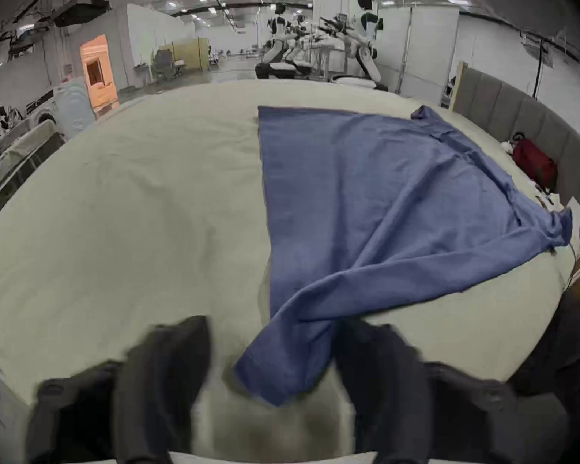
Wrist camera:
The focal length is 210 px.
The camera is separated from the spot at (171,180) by 21.7cm.
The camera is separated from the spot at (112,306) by 11.2cm.
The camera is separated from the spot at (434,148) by 33.2cm.
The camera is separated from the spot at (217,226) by 17.3cm.
